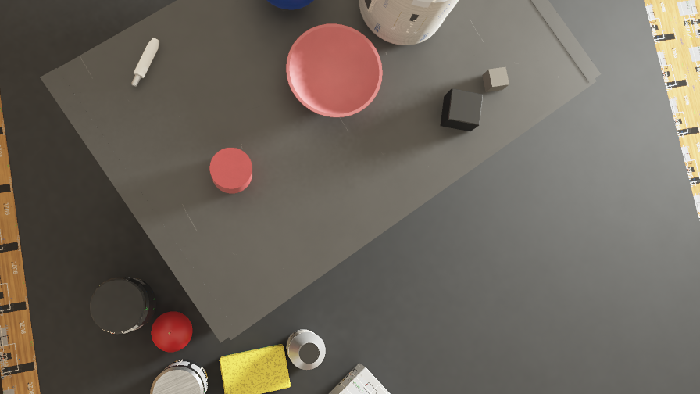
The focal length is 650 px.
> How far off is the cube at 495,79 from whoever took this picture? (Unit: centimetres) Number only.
64.8
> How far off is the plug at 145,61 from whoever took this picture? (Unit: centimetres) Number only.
60.6
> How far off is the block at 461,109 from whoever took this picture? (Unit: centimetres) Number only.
62.8
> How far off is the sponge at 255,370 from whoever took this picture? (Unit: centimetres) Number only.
101.2
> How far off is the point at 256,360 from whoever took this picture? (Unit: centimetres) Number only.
101.5
